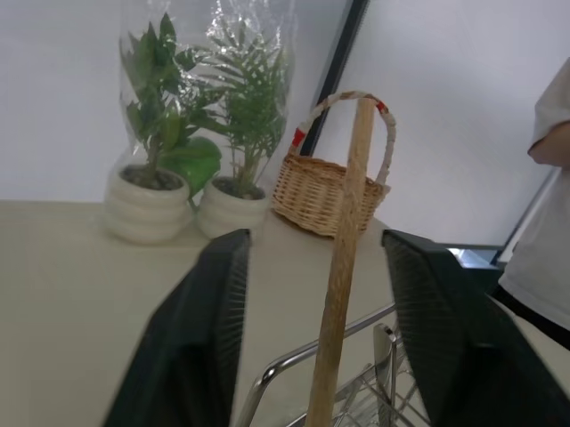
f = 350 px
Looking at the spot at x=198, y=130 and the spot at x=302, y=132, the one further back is the spot at x=302, y=132.
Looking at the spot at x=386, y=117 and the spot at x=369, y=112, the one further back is the spot at x=386, y=117.
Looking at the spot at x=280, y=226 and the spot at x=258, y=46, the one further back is the spot at x=280, y=226.
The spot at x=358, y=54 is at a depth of 82.2 cm.
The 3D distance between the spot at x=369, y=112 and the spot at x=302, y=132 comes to 52.1 cm.
